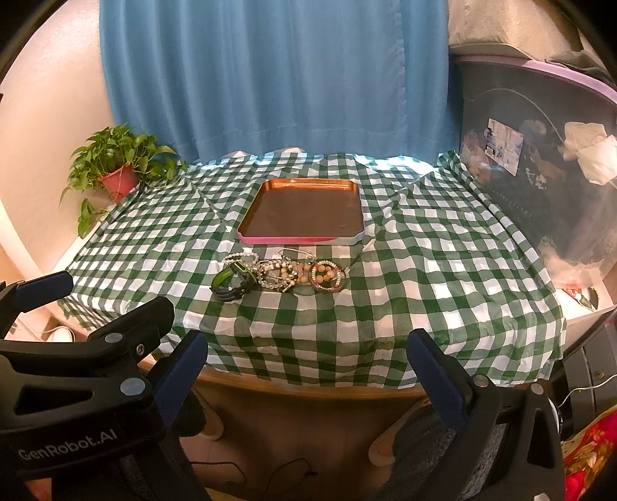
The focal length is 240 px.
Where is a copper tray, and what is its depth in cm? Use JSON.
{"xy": [290, 211], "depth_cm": 52.7}
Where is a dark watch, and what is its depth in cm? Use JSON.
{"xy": [238, 268], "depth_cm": 37.9}
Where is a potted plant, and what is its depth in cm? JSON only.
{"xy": [118, 159], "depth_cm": 56.1}
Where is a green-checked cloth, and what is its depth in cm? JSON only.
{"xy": [440, 261], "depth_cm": 38.8}
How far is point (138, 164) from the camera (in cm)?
61.9
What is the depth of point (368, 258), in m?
0.40
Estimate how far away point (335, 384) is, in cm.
38.1
